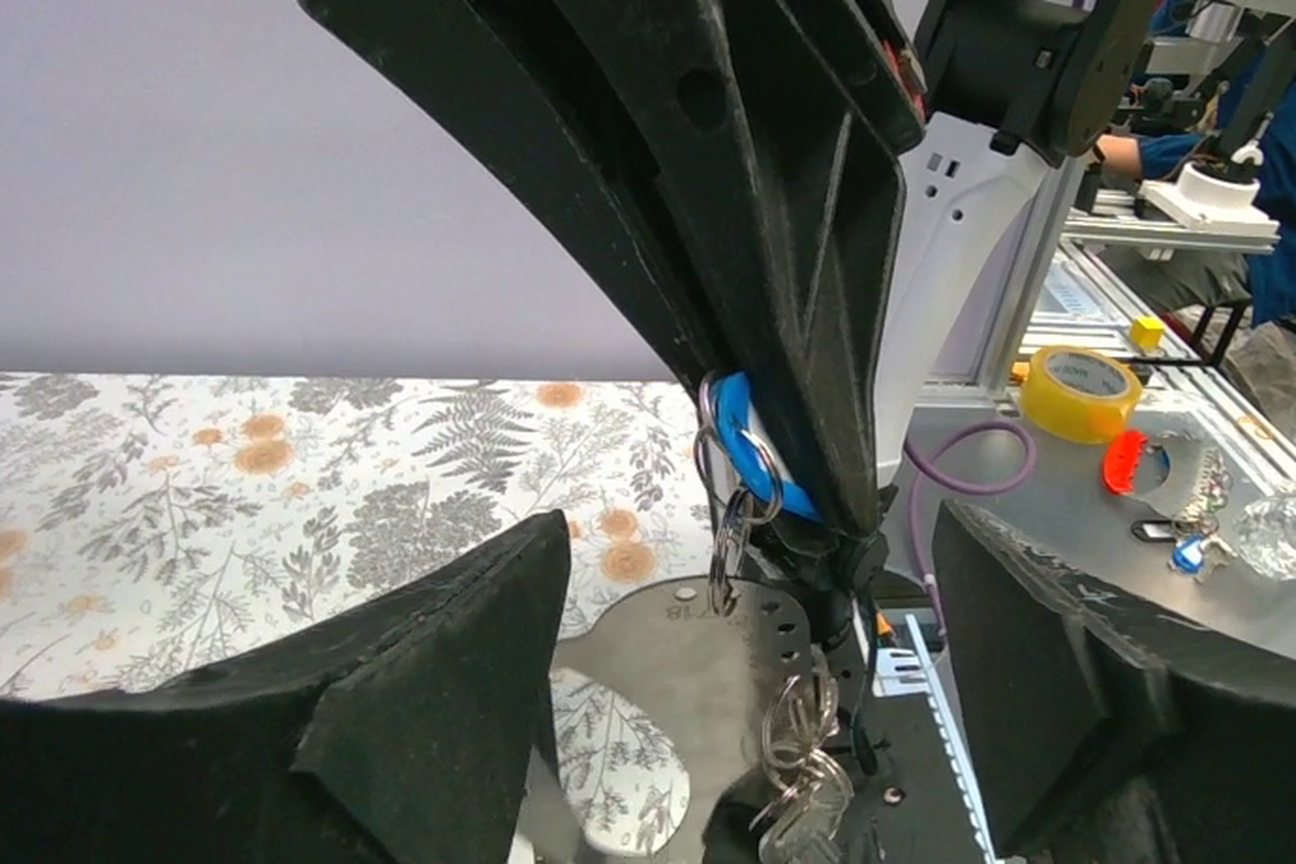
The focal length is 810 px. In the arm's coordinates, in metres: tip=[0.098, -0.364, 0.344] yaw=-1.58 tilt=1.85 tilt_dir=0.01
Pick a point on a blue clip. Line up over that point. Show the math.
Blue clip: at (731, 393)
Spot straight below the gripper: (748, 523)
Offset right in the image ≈ -0.006 m
Offset up in the image ≈ -0.002 m
Image right, in the arm's axes = (cos(yaw), sin(yaw)) = (cos(-1.58), sin(-1.58)) = (-0.009, -1.000)
Image up, in the arm's axes = (-sin(yaw), cos(yaw)) = (1.000, -0.009)
Move = offset right * image right + offset up * image up = -0.006 * (-0.009, -1.000) + (-0.002) * (1.000, -0.009) = (-0.002, 0.006) m
New position = tip + move = (0.098, -0.364) + (-0.002, 0.006) = (0.096, -0.358) m
Distance to move = sqrt((-0.002)^2 + 0.006^2) = 0.006 m
Lined up to begin with (within 0.02 m)? 0.006 < 0.02, so yes
